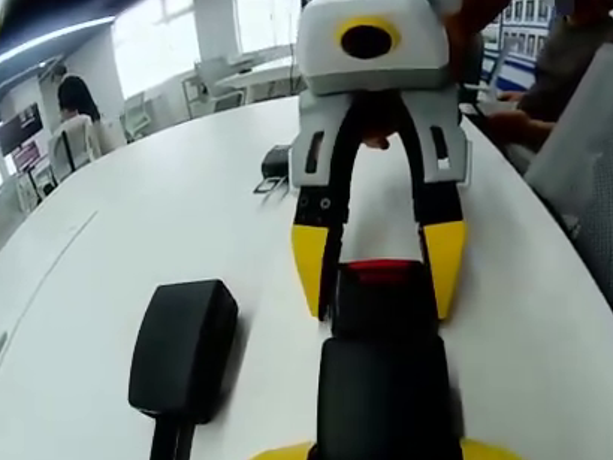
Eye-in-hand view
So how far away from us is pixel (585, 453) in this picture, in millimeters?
~69 mm

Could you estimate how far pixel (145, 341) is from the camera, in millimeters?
~146 mm

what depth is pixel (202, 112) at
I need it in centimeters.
~420.5 cm

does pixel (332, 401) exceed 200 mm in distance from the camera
no

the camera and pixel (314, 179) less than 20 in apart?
yes

